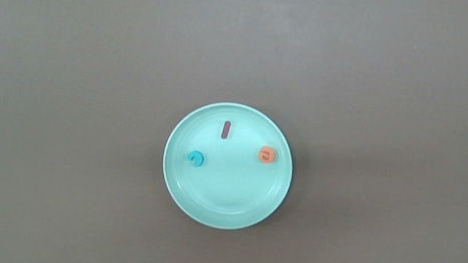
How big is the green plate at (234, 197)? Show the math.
True span ≈ 19.7 cm
Edges: (163, 165), (292, 165)
Span in pixels = 292 − 163 = 129 px
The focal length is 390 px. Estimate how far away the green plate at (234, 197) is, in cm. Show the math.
Depth = focal length × true span ÷ span in pixels = 390 × 19.7 ÷ 129 = 59.6 cm
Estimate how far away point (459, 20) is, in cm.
57.7
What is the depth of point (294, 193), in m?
0.63
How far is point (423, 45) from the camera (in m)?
0.58
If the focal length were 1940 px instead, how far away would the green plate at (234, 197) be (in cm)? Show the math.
Depth = focal length × true span ÷ span in pixels = 1940 × 19.7 ÷ 129 = 296.3 cm
